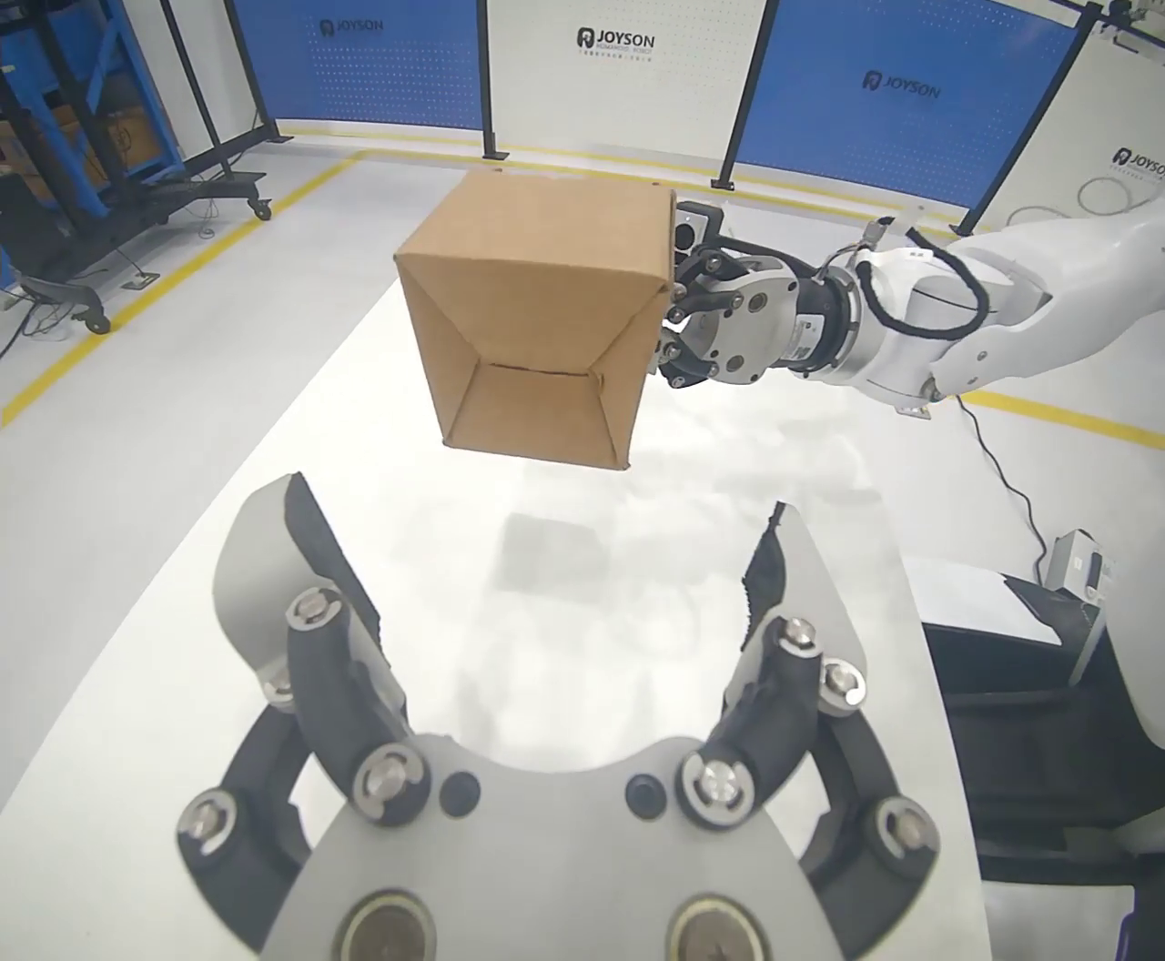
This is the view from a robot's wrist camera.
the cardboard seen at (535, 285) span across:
8 cm
